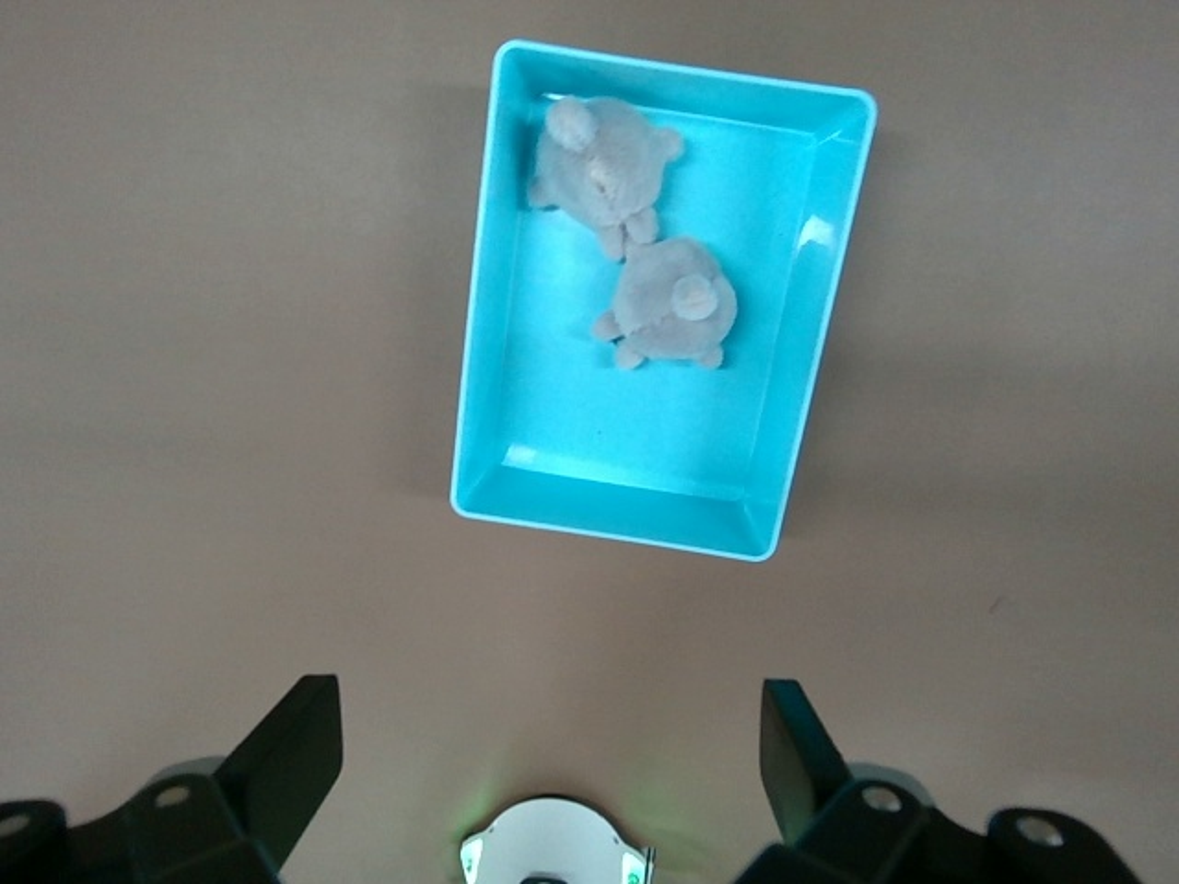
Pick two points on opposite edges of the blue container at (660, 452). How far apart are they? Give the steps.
Real size ≈ 24.4 cm
Opposite edges: (472, 277), (826, 328)
Size in pixels = √((826 - 472)² + (328 - 277)²) = 358 px
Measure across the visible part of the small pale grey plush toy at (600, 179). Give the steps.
Real size ≈ 8.5 cm
Opposite edges: (587, 224), (623, 102)
Size in pixels = √((623 - 587)² + (224 - 102)²) = 127 px
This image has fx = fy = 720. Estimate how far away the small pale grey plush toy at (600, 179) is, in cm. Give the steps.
Distance = focal length × real size / size in pixels = 720 × 8.5 / 127 = 48.2 cm
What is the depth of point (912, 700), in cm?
66.5
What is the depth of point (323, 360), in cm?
60.3
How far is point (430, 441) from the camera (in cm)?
61.8
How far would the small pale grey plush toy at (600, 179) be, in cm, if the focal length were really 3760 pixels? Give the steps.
Distance = focal length × real size / size in pixels = 3760 × 8.5 / 127 = 251.7 cm
